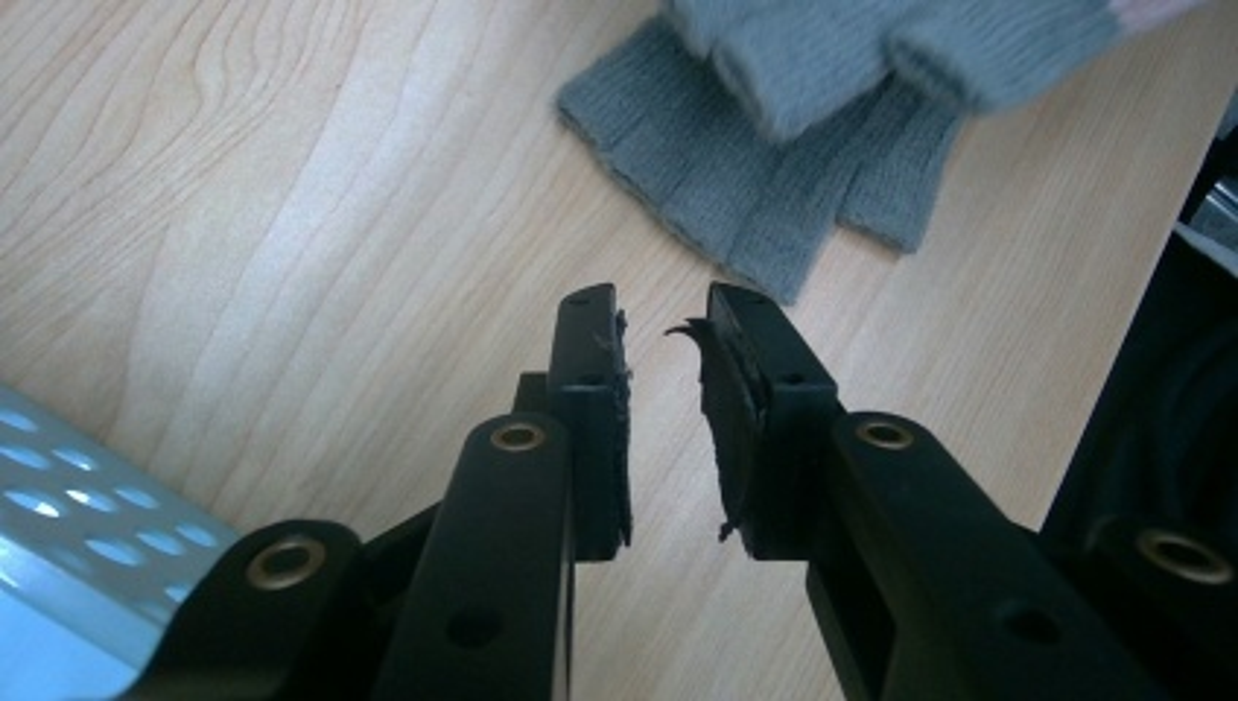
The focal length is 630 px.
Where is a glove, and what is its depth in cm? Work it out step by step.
Position in the image: (748, 197)
Edge pixels: (558, 100), (927, 219)
Size in the image = sqrt((927 - 558)^2 + (219 - 100)^2) = 388 px
Actual size ≈ 12.2 cm
Depth = focal length * actual size / size in the image = 630 * 12.2 / 388 = 19.8 cm
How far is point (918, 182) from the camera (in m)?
0.205
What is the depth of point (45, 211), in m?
0.162
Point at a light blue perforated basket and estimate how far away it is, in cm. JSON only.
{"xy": [109, 547], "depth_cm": 10.6}
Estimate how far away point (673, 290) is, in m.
0.187
